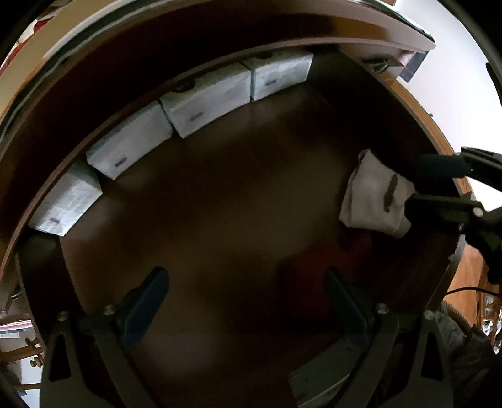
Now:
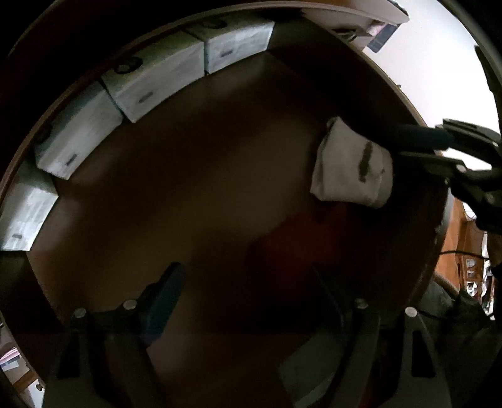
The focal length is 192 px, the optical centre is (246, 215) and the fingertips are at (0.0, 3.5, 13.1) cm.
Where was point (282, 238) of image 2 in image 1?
[309, 259]
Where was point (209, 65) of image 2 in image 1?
[254, 92]
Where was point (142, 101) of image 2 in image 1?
[192, 119]
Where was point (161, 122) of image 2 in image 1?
[208, 141]
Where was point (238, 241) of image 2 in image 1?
[269, 259]
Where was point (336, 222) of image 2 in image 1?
[361, 250]
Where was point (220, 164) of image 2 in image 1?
[259, 185]
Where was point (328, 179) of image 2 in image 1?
[356, 208]
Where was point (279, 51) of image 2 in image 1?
[317, 83]
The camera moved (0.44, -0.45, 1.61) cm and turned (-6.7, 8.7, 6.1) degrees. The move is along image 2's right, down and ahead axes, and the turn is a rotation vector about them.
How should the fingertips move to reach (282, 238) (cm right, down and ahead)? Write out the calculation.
Match in image 1: (309, 259)
Lens distortion: small
Without the rotation = (309, 259) rotated by (6.7, -8.7, -6.1) degrees = (280, 230)
Shift in y = 230 - 238 = -8 px, too small to triangulate
Estimated depth ≈ 13.3 cm
Right of the camera = (x - centre x) * depth / focal length = (282 - 246) * 13.3 / 192 = 2.5 cm
Down from the camera = (y - centre y) * depth / focal length = (238 - 215) * 13.3 / 192 = 1.6 cm
Offset = (right, down, depth) - fingertips = (2.5, 1.6, 13.3) - (0.0, 3.5, 13.1) = (2.5, -1.9, 0.2) cm
Would closing now pinch that exact spot? maybe
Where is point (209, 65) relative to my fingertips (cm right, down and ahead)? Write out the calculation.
Match in image 1: (254, 92)
Lens distortion: too large to triangulate
Estimated depth ≈ 14.7 cm
Right of the camera ≈ -3.7 cm
Down from the camera ≈ -15.1 cm
Offset = (right, down, depth) - fingertips = (-3.7, -15.1, 14.7) - (0.0, 3.5, 13.1) = (-3.7, -18.6, 1.6) cm
Would closing now pinch that exact spot? no
